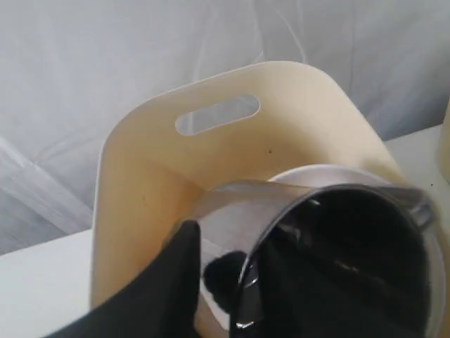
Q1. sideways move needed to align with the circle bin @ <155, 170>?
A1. Left: 63 mm

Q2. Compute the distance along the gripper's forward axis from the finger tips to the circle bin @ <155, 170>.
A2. 186 mm

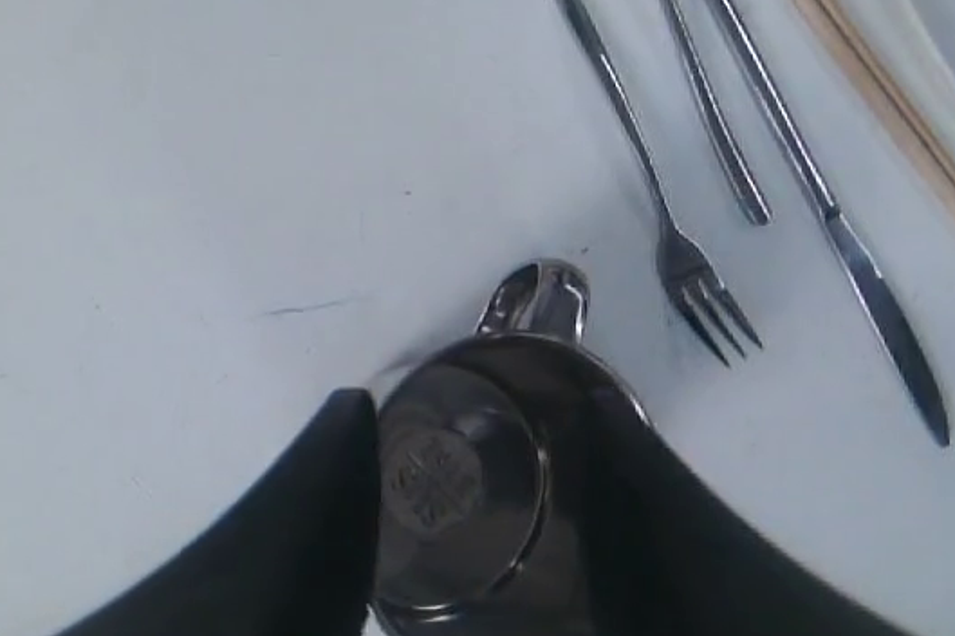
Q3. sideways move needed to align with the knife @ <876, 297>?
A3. Right: 159 mm

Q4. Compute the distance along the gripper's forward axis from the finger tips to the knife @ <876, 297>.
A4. 217 mm

